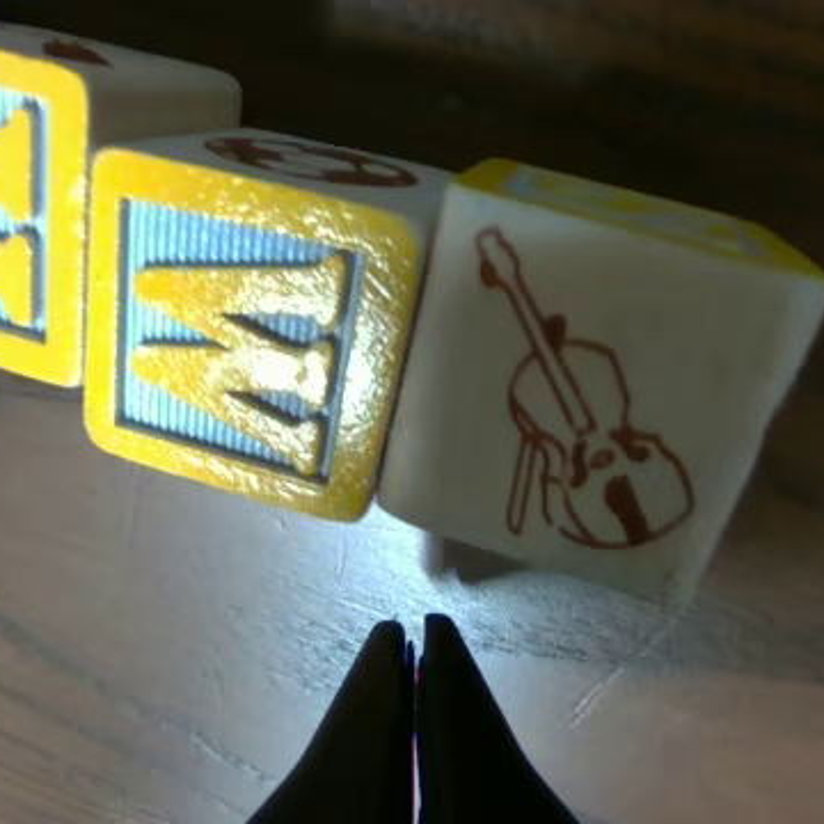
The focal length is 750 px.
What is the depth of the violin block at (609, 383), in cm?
6.0
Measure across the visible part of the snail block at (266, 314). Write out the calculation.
Physical span: about 3.0 cm
Edges: (89, 272), (403, 348)
Span in the image = sqrt((403 - 89)^2 + (348 - 272)^2) = 323 px
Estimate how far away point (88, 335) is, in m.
0.070
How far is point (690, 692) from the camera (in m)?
0.105
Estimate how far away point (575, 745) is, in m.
0.114
